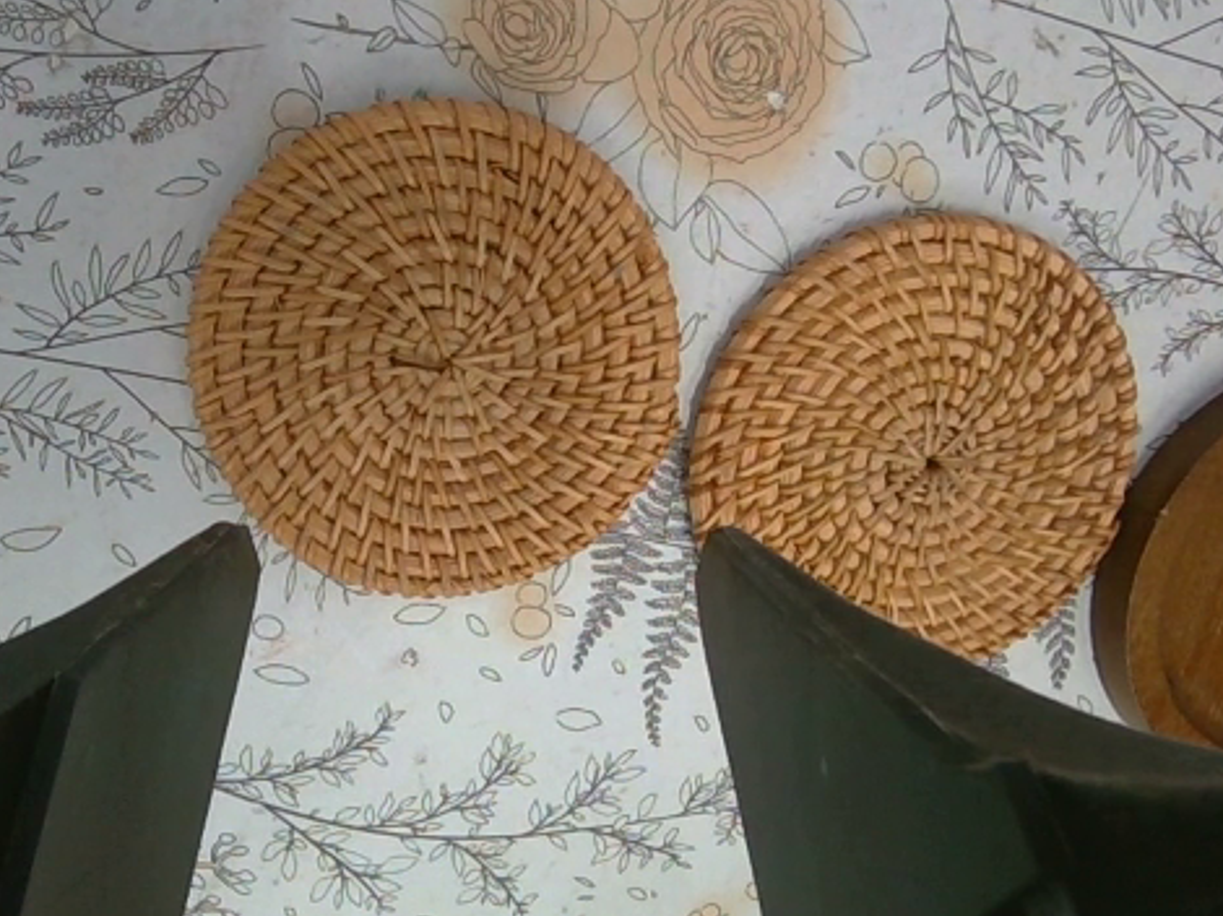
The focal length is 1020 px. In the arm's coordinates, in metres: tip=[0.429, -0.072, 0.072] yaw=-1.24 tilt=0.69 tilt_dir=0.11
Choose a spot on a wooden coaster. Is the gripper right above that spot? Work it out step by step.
Wooden coaster: pixel (1211, 576)
Spot straight below the gripper: (428, 459)
Gap right in the image ≈ 0.185 m
Gap up in the image ≈ -0.035 m
Image right, in the arm's axes = (cos(yaw), sin(yaw)) = (cos(-1.24), sin(-1.24)) = (0.325, -0.946)
Image up, in the arm's axes = (-sin(yaw), cos(yaw)) = (0.946, 0.325)
Move = gap right × image right + gap up × image up = 0.185 × (0.325, -0.946) + (-0.035) × (0.946, 0.325) = (0.027, -0.186) m
Target = tip + move = (0.429, -0.072) + (0.027, -0.186) = (0.456, -0.258) m
Distance to move = √(0.027² + (-0.186)²) = 0.188 m
Lined up (within 0.02 m)? 0.188 ≥ 0.02, so no
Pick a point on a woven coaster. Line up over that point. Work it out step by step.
Woven coaster: pixel (435, 305)
Spot straight below the gripper: (428, 459)
Gap right in the image ≈ 0.001 m
Gap up in the image ≈ 0.031 m
Image right, in the arm's axes = (cos(yaw), sin(yaw)) = (cos(-1.24), sin(-1.24)) = (0.325, -0.946)
Image up, in the arm's axes = (-sin(yaw), cos(yaw)) = (0.946, 0.325)
Move = gap right × image right + gap up × image up = 0.001 × (0.325, -0.946) + 0.031 × (0.946, 0.325) = (0.030, 0.009) m
Target = tip + move = (0.429, -0.072) + (0.030, 0.009) = (0.459, -0.063) m
Distance to move = √(0.030² + 0.009²) = 0.031 m
Lined up already (within 0.02 m)? 0.031 ≥ 0.02, so no
